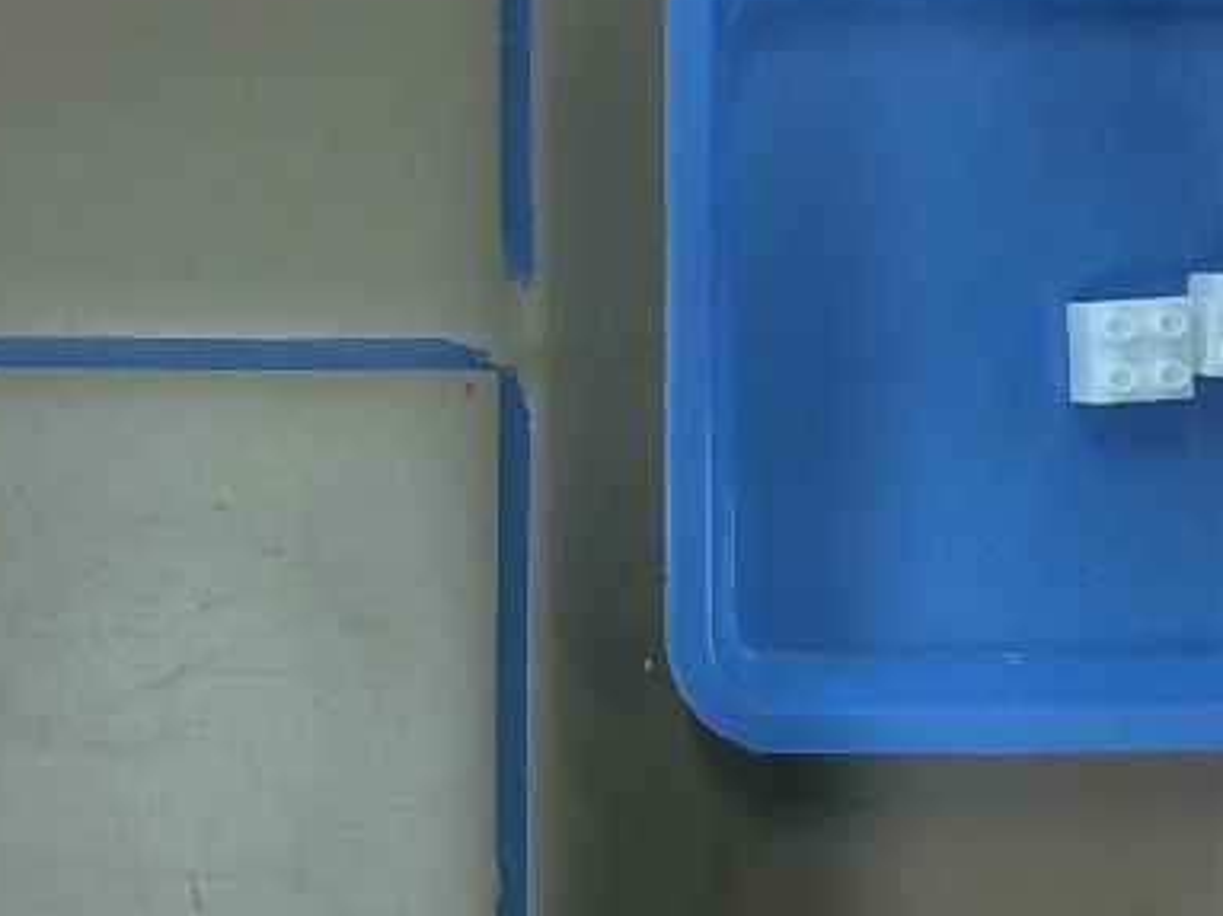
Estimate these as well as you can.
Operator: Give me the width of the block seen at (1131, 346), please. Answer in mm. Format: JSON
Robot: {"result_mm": 36}
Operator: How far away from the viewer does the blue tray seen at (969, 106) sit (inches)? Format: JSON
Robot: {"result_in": 18.8}
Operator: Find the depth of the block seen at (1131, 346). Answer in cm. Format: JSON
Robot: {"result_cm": 46.1}
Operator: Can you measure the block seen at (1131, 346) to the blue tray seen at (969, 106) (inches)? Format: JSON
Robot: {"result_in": 3.6}
